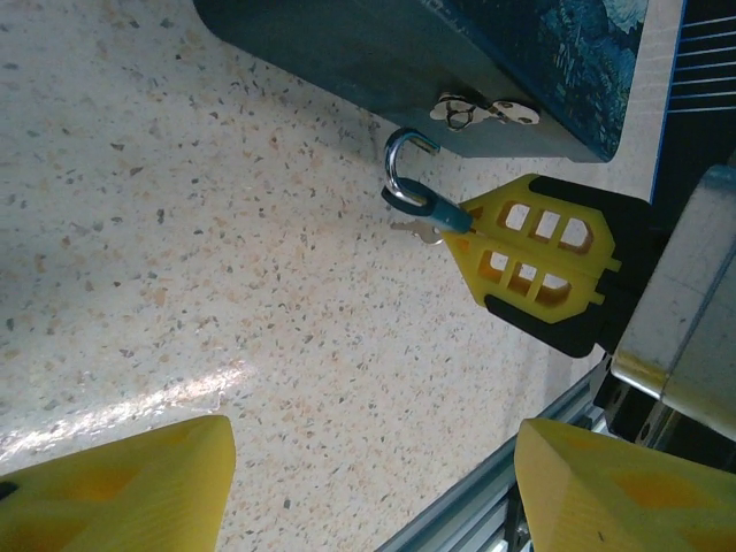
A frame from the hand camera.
### how far is the spot at pixel <677, 102> from the padlock at <413, 193> in real life
Round it. Tell me briefly.
~67 centimetres

### Which of the two, the spot at pixel <220, 251> or the spot at pixel <677, 102>, is further from the camera? Tell me briefly.
The spot at pixel <677, 102> sits farther back.

### How much extra depth does the spot at pixel <447, 299> have over the spot at pixel <155, 309>? Round it. Tell me briefly.
About 12 centimetres further away.

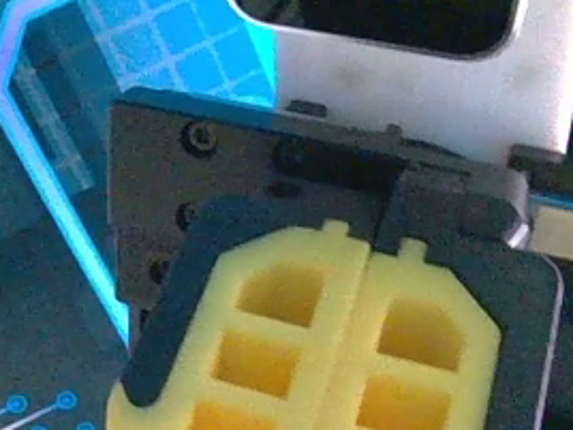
### how far is the spot at pixel <223, 1> from the spot at pixel <118, 127> in real life
Round it. Tell me briefly.
~54 centimetres

### Which of the two, the spot at pixel <223, 1> or the spot at pixel <118, 127>, is further from the camera? Tell me briefly.
The spot at pixel <223, 1> sits farther back.

### How much extra depth does the spot at pixel <445, 86> have over the spot at pixel <272, 3>? Round it. Tell me briefly.
About 2 centimetres further away.

